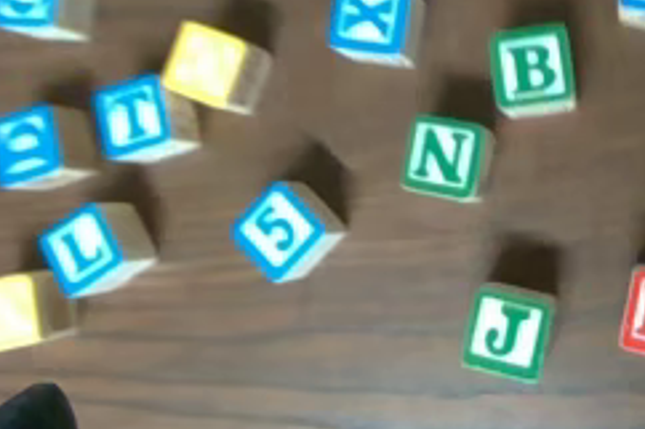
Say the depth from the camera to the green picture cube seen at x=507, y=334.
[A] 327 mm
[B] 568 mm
[A]
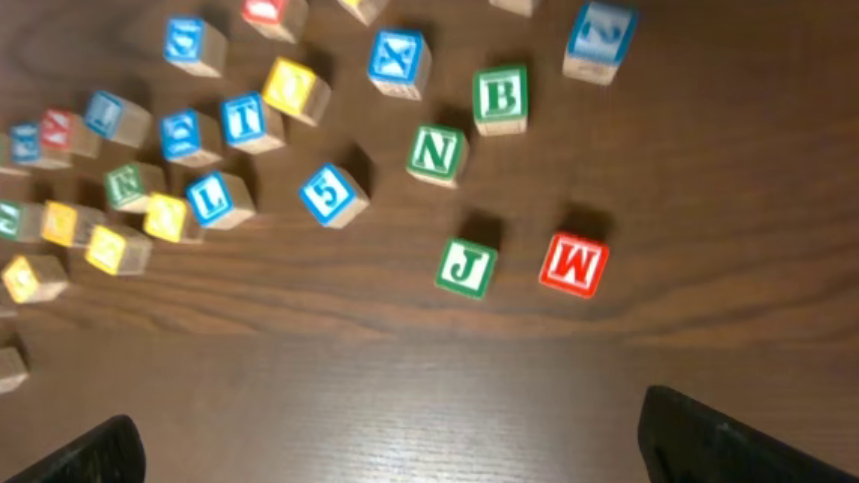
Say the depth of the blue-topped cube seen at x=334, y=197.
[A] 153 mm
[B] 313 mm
[B]
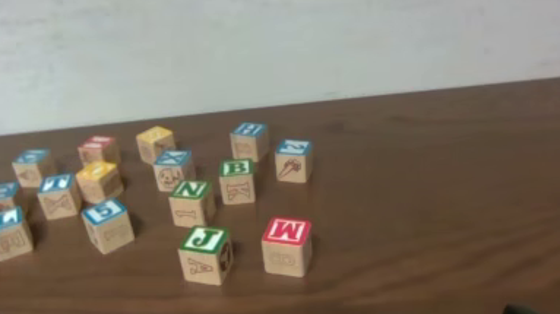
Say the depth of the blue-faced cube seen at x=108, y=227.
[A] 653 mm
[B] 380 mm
[B]
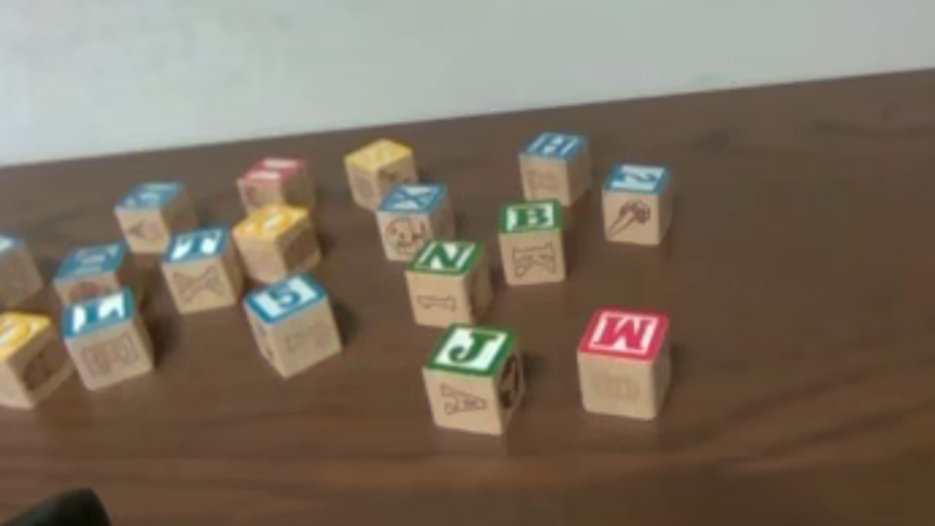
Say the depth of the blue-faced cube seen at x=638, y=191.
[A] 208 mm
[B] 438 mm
[B]
